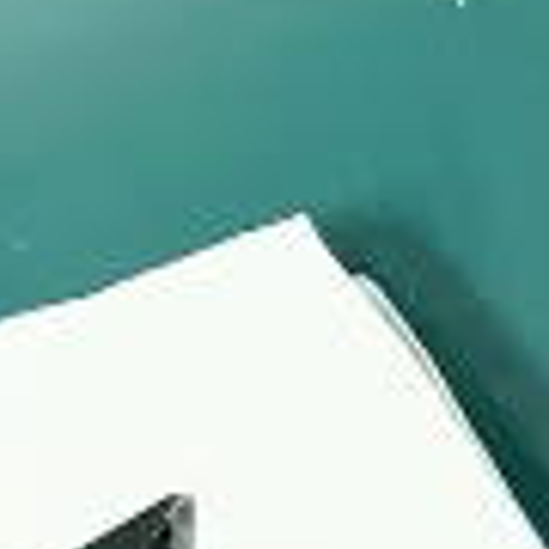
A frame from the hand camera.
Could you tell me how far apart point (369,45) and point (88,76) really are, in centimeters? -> 8.3 cm
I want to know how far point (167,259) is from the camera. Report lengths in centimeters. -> 37.8 cm
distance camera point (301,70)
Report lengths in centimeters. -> 37.3 cm
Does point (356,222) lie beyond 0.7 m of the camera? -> No
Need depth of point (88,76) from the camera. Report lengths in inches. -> 15.6 in
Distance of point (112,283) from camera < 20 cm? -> No
